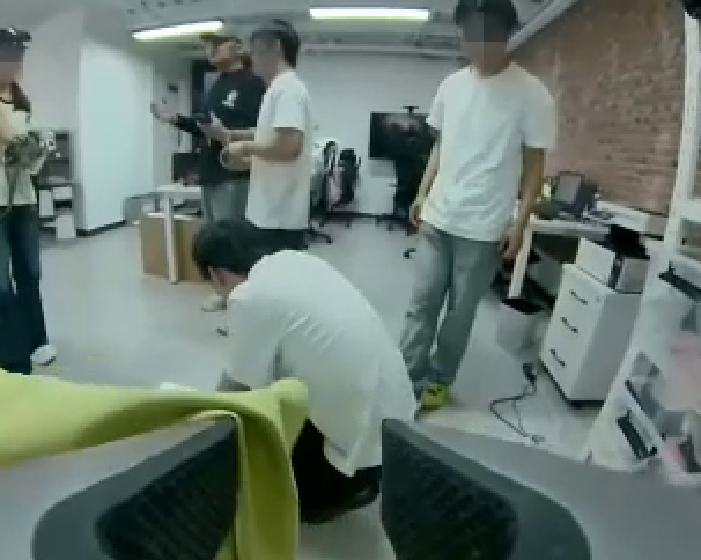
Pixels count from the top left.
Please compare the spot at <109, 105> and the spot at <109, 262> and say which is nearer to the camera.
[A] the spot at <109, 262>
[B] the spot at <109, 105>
A
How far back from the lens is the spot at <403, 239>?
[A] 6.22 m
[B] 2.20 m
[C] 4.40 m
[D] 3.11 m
C
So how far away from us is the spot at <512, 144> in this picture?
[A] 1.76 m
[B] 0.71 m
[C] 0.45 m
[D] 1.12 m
D
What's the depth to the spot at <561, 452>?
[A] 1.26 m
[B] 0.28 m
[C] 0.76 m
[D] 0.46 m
A
